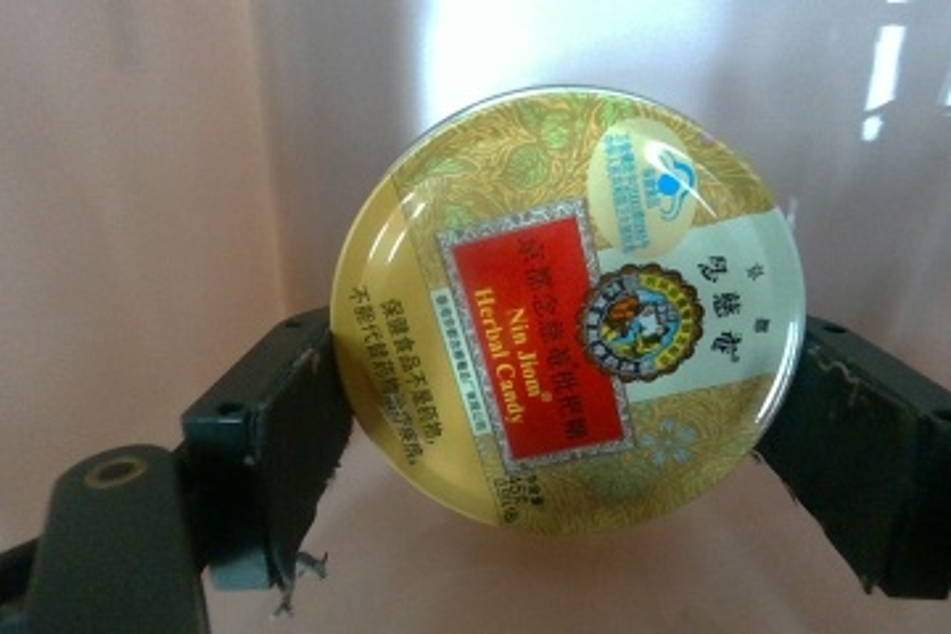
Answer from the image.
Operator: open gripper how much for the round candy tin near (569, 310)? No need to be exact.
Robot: 6 centimetres.
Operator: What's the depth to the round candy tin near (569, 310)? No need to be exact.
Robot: 8 centimetres.
